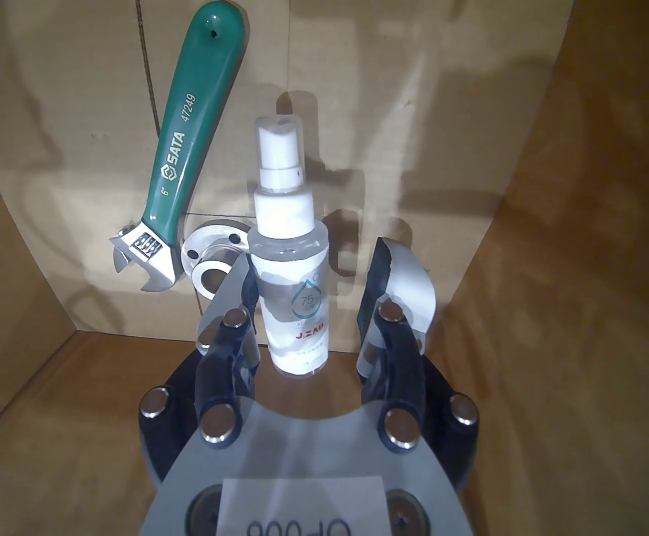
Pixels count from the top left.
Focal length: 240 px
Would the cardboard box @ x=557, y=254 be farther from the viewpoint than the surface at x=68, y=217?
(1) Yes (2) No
(2) No
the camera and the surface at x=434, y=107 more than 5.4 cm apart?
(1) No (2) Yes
(2) Yes
